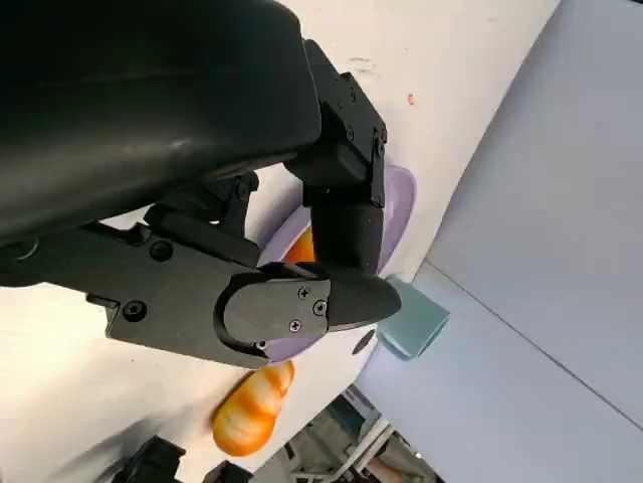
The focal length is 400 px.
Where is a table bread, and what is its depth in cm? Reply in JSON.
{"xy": [254, 411], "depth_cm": 35.4}
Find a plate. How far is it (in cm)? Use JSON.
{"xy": [400, 201], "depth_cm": 36.1}
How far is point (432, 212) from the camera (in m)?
0.521
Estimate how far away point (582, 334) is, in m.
0.482
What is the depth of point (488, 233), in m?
0.525
